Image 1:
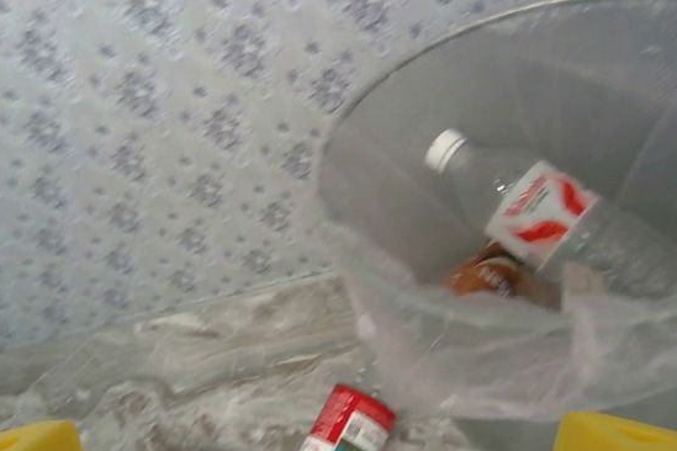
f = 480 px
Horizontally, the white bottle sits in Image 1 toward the right.
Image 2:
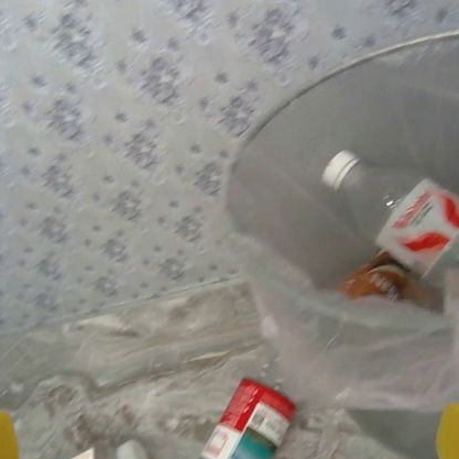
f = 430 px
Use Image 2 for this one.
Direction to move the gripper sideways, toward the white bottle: right.
